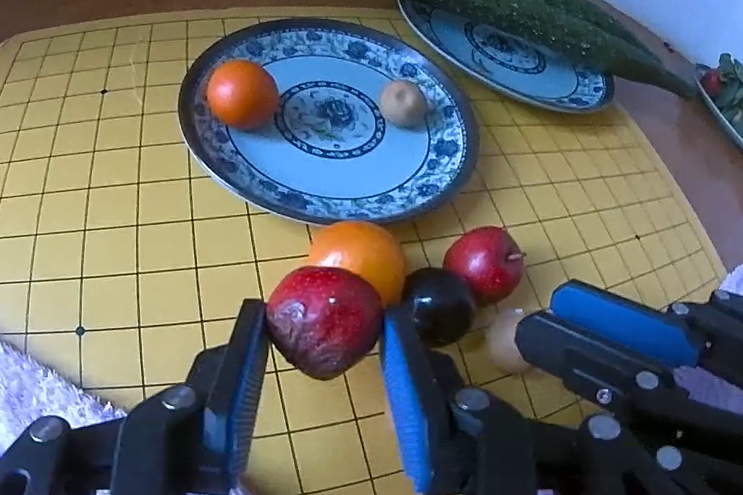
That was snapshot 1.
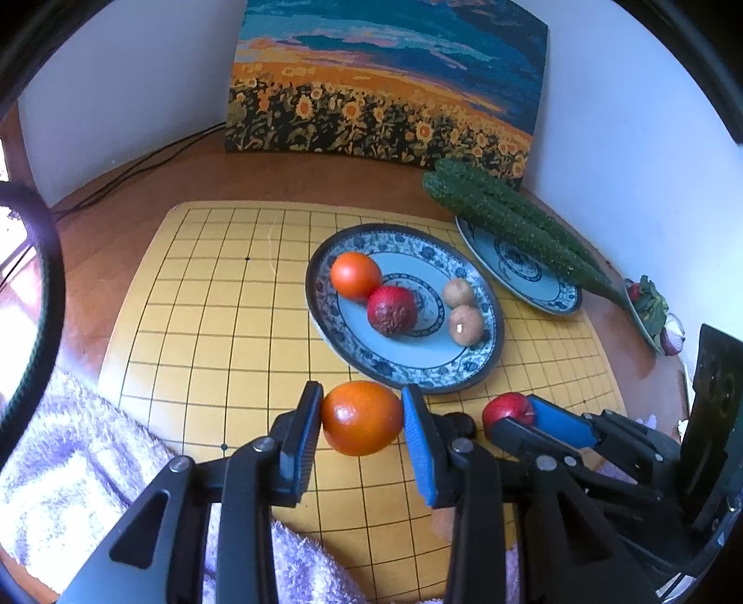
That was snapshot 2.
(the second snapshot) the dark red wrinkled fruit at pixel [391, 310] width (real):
3.1 centimeters
